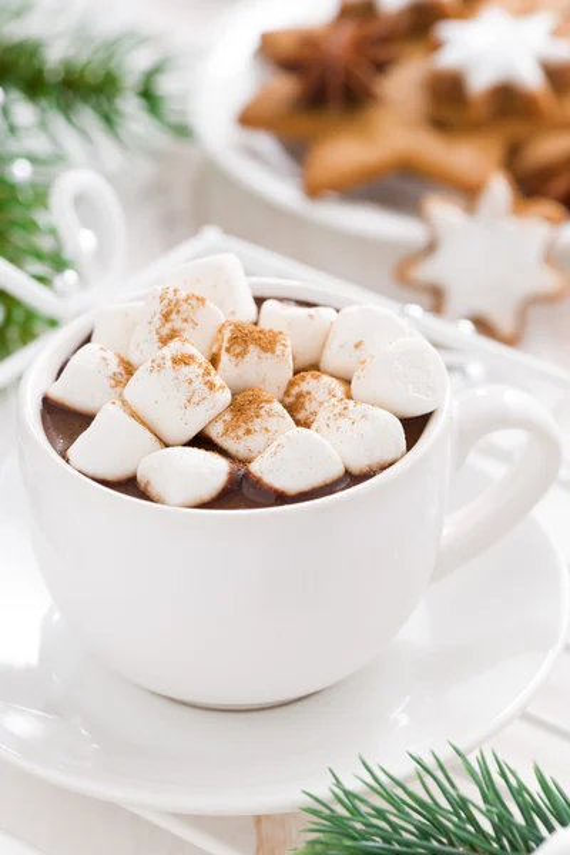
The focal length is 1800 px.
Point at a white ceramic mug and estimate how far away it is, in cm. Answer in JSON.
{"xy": [267, 557], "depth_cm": 33.0}
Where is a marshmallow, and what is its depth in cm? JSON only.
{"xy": [177, 392], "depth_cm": 33.9}
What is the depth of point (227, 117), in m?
0.619
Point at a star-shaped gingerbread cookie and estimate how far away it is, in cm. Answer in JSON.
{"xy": [371, 141], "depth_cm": 57.4}
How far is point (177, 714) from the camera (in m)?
0.357
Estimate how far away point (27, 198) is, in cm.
50.3
